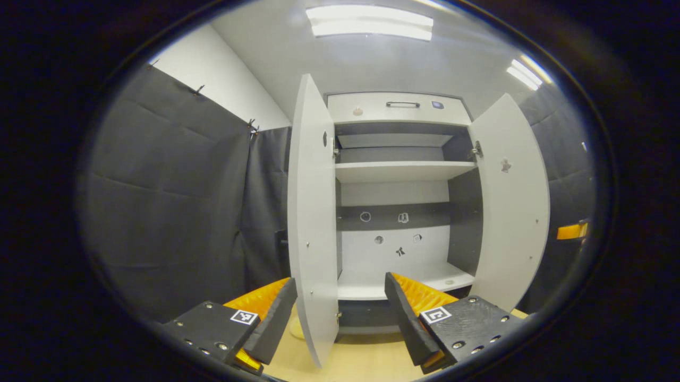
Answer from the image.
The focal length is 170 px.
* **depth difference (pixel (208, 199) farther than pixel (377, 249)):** 13.3 centimetres.
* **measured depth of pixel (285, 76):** 146.5 centimetres.
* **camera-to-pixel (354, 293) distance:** 47.0 centimetres.
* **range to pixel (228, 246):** 87.6 centimetres.
